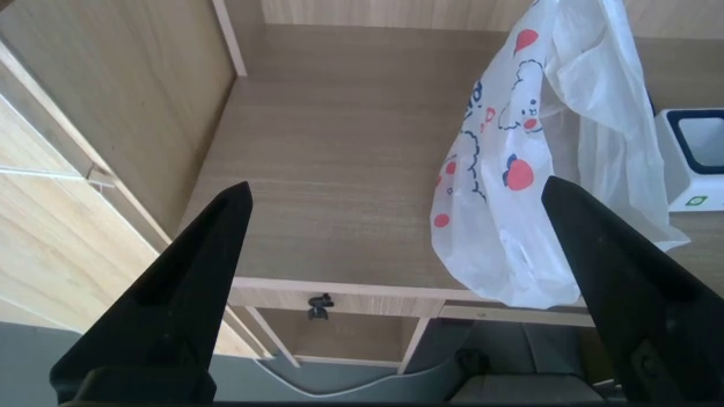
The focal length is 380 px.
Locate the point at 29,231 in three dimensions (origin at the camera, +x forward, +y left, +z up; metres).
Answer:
(0.462, 0.402, -0.034)

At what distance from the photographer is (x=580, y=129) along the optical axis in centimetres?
49.1

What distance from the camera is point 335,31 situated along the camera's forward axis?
67.3cm

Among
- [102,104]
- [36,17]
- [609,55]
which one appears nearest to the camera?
[36,17]

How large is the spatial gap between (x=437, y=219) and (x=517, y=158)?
0.12 meters

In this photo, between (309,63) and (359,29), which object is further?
(359,29)

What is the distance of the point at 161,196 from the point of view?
17.86 inches

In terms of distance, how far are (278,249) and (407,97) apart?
301 mm

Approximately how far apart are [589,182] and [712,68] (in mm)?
380

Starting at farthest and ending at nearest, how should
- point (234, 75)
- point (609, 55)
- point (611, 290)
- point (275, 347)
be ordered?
point (275, 347) → point (234, 75) → point (609, 55) → point (611, 290)

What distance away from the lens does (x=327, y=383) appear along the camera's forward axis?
1.01m

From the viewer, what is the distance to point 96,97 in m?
0.34

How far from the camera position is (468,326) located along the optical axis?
42.93 inches

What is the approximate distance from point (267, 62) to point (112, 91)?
0.984 feet

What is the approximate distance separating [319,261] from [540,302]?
0.22 m

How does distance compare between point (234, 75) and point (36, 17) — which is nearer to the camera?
point (36, 17)

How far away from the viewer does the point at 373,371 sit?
3.369 feet

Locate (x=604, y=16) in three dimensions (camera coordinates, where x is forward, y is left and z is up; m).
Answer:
(0.425, -0.262, 0.202)

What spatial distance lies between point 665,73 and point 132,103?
2.485 feet

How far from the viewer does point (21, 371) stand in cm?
104.9

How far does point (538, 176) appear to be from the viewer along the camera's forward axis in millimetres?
321

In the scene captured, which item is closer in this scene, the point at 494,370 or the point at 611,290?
the point at 611,290

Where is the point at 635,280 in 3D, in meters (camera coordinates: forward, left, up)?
(0.087, -0.061, -0.017)
